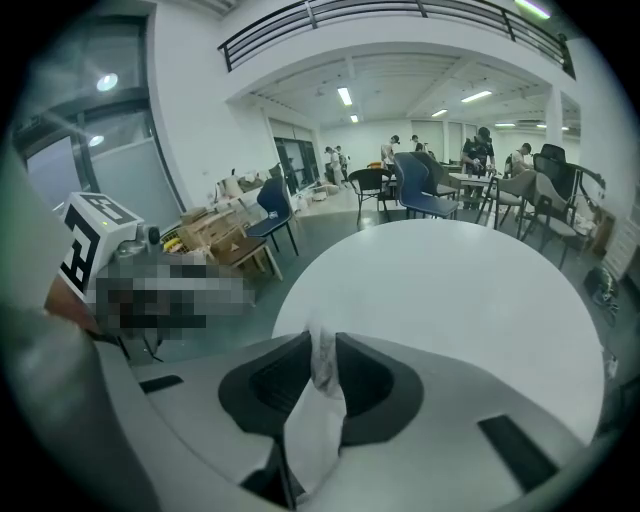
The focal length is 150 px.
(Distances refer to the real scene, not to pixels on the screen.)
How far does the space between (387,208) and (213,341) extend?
2.692 m

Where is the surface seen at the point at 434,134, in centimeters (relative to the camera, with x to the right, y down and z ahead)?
(435.9, -478.4, 413.3)

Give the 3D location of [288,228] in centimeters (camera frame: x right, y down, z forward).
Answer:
(-35.3, -27.1, 146.3)

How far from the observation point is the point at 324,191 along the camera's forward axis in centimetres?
459.4

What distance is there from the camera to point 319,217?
2560 mm

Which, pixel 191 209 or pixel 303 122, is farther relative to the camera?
pixel 303 122

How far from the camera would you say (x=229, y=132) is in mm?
1801

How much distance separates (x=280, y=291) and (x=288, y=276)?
0.186 metres

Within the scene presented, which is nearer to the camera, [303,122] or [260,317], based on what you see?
[260,317]

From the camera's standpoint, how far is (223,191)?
1.455 m

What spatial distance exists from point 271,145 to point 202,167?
194.8 centimetres

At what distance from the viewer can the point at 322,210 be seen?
289.9cm

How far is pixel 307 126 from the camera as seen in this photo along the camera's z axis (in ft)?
13.479

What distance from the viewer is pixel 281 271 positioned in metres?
1.467

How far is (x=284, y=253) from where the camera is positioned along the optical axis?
5.750 feet

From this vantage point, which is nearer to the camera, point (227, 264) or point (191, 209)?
point (227, 264)

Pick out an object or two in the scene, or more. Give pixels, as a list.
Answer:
- crumpled white tissue (320, 394)

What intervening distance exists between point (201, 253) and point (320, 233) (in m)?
1.386
